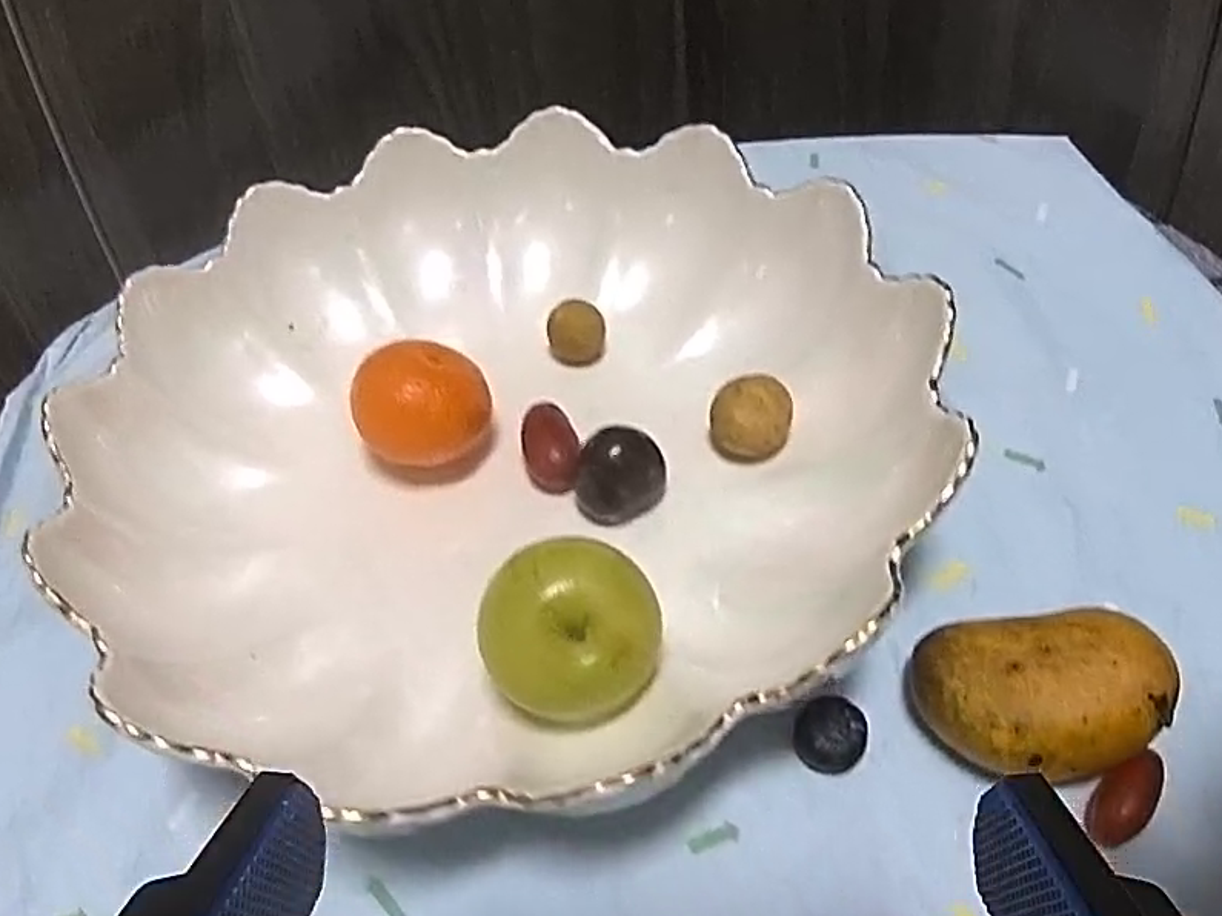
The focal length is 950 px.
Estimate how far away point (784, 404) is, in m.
0.299
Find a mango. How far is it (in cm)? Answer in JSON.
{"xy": [1064, 695], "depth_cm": 22.5}
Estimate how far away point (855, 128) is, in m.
0.590
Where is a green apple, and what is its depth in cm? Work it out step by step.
Location: (569, 612)
Edges: (569, 537), (569, 726)
Apparent size = 726 - 537 = 189 px
Actual size ~ 4.8 cm
Distance = focal length * actual size / apparent size = 950 * 4.8 / 189 = 24.1 cm
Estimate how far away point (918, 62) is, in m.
0.518
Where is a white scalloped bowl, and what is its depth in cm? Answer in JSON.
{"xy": [278, 604], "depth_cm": 28.3}
